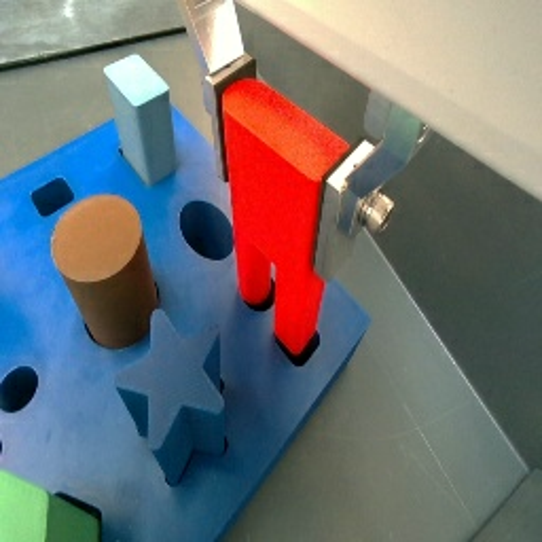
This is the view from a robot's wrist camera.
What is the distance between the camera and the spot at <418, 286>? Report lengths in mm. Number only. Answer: 274
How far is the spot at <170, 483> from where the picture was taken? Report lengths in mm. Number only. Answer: 151
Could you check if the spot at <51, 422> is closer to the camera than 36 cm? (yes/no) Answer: yes
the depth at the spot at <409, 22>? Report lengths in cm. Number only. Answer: 6.3
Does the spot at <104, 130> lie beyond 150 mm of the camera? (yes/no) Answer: yes
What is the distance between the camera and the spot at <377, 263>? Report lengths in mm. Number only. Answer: 292
